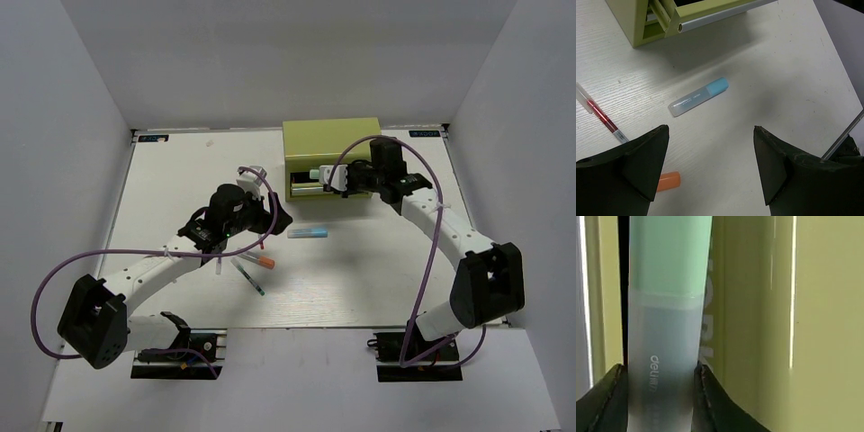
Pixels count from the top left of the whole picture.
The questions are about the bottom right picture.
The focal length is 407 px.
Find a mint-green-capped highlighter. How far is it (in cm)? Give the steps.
Pixel: (671, 282)
Opposite edges: (628, 311), (702, 314)
Size in pixels = √((702 − 628)² + (314 − 311)²) = 74 px
Real size ≈ 2.3 cm
Depth = focal length × real size / size in pixels = 407 × 2.3 / 74 = 12.6 cm
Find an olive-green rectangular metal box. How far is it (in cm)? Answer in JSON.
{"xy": [834, 261], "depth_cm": 18.9}
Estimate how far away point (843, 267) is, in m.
0.196
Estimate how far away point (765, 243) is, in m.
0.168
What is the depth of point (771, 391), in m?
0.176
